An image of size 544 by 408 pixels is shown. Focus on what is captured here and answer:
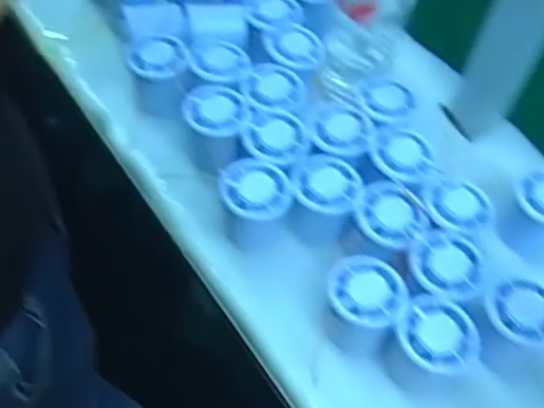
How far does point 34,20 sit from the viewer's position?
2.358ft

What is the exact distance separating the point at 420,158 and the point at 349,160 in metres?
0.063

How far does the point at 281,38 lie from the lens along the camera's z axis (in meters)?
0.623

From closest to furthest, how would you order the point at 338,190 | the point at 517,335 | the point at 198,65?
the point at 517,335 < the point at 338,190 < the point at 198,65

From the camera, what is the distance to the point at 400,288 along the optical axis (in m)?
0.486

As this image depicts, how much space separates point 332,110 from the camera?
585 mm

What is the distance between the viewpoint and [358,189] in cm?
53.4

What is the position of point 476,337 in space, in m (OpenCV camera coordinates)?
(0.145, 0.095, 0.472)

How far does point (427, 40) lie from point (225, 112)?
0.995 feet

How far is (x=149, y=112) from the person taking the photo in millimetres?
633

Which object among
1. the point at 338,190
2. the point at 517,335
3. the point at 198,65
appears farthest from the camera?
the point at 198,65

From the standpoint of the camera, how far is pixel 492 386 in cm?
50.4

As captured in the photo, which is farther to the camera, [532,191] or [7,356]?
[532,191]

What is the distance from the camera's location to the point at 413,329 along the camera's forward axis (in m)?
0.469

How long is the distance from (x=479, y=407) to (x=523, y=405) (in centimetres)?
3.3

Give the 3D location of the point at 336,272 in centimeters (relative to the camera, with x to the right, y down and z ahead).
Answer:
(4.8, 5.1, 49.3)

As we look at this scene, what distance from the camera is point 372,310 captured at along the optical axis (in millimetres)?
474

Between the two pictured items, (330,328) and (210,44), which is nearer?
(330,328)

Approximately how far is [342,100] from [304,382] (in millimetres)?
249

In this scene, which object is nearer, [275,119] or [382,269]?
[382,269]

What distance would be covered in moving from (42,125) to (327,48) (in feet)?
1.104

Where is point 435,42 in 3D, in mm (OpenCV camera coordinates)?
(184, -181, 746)

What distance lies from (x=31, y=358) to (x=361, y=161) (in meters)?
0.306
